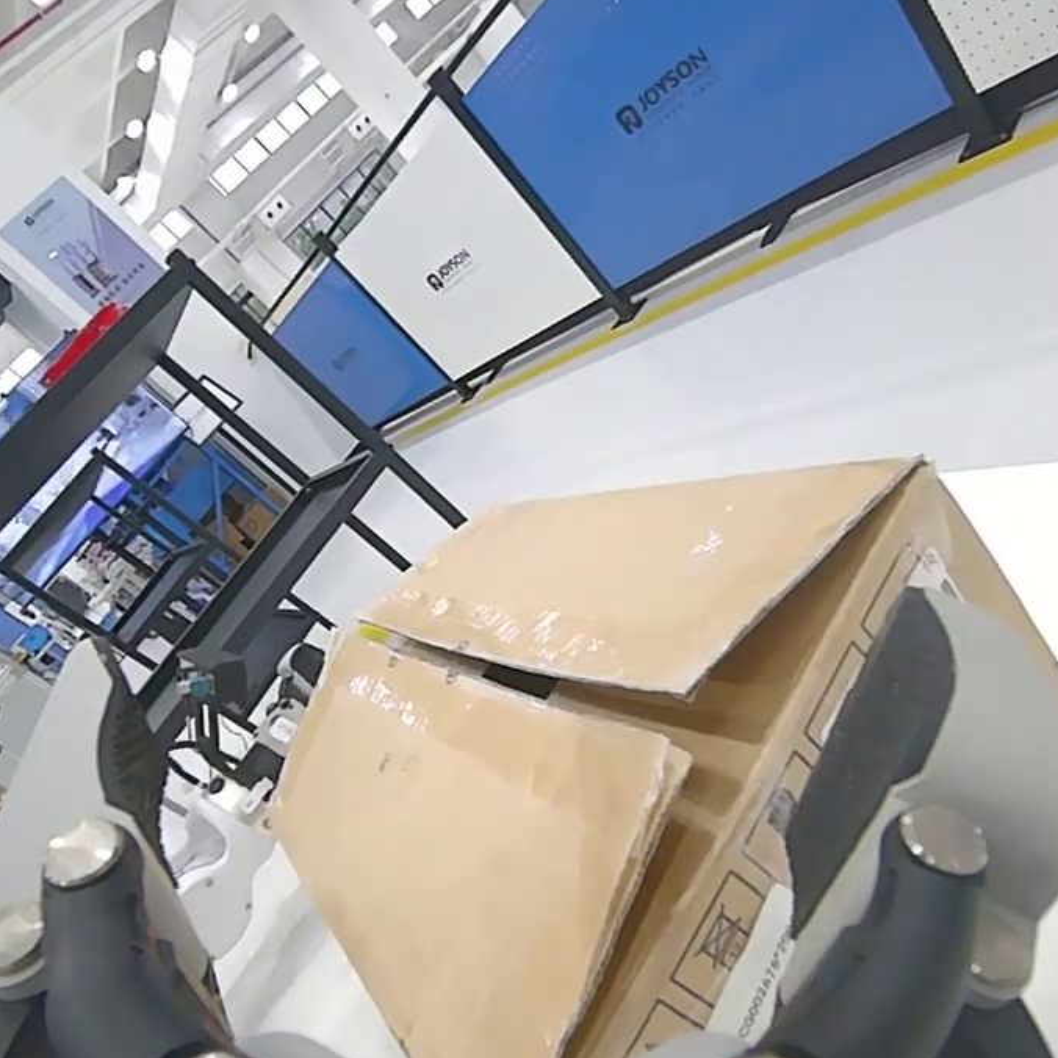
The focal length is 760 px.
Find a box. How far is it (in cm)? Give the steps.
Position in the image: (697, 629)
Edges: (371, 991), (882, 462)
Size in the image = sqrt((882 - 371)^2 + (991 - 462)^2) = 736 px
Real size ≈ 25.0 cm
Distance = focal length * real size / size in the image = 760 * 25.0 / 736 = 25.8 cm
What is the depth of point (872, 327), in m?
1.79
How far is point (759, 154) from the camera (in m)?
2.37
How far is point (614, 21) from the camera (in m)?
2.26
